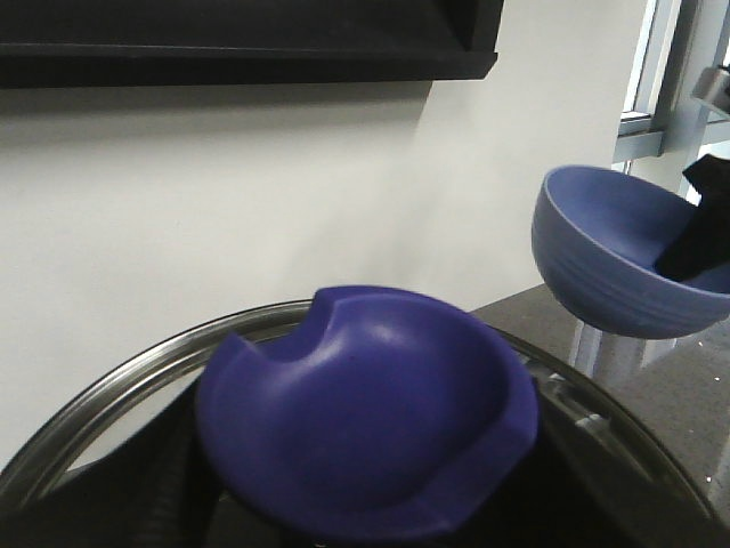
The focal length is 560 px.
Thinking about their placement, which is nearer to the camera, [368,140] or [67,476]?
[67,476]

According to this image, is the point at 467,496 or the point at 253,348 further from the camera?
the point at 253,348

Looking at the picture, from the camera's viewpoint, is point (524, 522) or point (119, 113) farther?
point (119, 113)

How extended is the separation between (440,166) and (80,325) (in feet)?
1.243

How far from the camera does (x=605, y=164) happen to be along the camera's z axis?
2.676 ft

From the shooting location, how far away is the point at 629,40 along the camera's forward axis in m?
0.748

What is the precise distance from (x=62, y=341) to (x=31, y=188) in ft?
0.384

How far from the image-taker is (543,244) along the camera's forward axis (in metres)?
0.375

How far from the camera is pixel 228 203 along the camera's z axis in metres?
0.467

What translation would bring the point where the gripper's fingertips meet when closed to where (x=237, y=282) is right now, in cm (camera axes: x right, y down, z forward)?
(-11.3, -0.5, 38.0)

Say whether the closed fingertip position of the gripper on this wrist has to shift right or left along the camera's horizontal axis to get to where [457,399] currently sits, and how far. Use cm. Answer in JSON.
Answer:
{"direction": "right", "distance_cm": 1.8}

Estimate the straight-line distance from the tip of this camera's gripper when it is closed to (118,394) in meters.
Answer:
0.084

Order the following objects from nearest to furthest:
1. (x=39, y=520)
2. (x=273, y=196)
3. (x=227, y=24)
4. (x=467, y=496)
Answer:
(x=39, y=520)
(x=467, y=496)
(x=227, y=24)
(x=273, y=196)

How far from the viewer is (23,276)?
0.388 m

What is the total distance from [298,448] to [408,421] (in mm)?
20

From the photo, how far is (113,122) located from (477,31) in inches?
12.26

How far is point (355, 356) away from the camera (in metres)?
0.109

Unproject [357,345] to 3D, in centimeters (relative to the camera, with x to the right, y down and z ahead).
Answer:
(-0.2, 1.9, 11.1)

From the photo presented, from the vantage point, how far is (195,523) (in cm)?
9.1

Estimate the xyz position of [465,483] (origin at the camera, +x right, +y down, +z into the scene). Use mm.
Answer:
(15, 35, 86)

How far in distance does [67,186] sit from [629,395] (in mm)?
549

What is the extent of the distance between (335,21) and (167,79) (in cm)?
15.0

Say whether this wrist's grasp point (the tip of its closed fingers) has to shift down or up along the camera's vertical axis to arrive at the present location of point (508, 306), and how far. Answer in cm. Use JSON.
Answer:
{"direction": "down", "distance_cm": 4.0}

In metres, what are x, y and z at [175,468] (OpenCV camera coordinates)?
(-0.030, 0.034, 0.090)

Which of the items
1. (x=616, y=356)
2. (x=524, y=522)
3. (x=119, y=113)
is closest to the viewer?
(x=524, y=522)

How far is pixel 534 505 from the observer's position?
4.22 inches

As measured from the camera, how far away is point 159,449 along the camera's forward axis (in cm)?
9.0
